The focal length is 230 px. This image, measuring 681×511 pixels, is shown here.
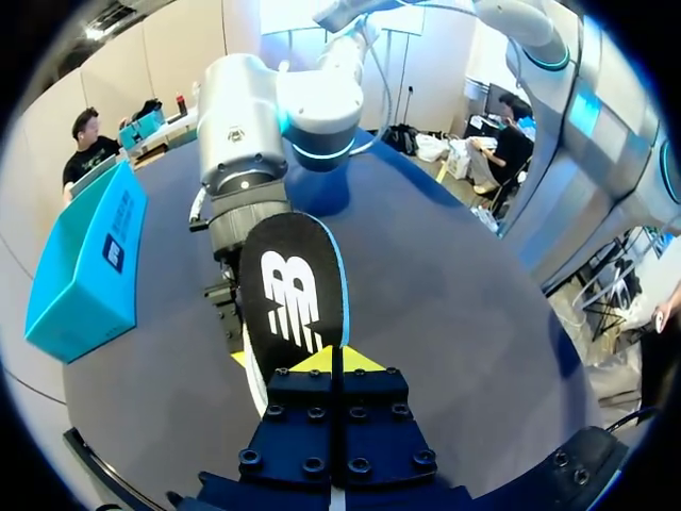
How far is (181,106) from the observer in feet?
3.405

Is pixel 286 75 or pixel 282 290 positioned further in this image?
pixel 286 75

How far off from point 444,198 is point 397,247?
0.184 m

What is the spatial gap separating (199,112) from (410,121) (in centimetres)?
255.9

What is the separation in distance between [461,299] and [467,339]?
0.195 feet

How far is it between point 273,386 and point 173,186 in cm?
58.5

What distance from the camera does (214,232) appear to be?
136 millimetres

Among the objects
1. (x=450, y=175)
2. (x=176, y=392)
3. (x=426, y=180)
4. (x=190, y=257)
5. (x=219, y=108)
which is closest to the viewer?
(x=219, y=108)

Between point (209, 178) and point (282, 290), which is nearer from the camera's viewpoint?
point (282, 290)

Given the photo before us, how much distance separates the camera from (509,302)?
0.281 meters

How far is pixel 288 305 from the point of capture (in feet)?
0.380

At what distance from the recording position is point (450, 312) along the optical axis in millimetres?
275

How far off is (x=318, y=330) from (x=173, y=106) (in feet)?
7.218

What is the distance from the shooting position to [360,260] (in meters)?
0.321

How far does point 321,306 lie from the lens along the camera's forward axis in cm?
11.4

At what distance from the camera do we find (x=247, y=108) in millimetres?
176

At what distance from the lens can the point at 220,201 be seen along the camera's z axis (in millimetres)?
172

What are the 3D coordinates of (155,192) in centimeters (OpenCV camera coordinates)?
(-48.5, -18.2, 43.0)

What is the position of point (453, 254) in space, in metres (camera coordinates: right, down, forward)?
(0.186, -0.010, 0.332)

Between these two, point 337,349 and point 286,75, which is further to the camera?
point 286,75

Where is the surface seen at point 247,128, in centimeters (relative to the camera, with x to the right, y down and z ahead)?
(-8.7, -12.6, 17.5)

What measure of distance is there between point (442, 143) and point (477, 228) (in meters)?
2.112

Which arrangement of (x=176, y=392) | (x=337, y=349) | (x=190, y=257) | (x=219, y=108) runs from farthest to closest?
1. (x=190, y=257)
2. (x=176, y=392)
3. (x=219, y=108)
4. (x=337, y=349)
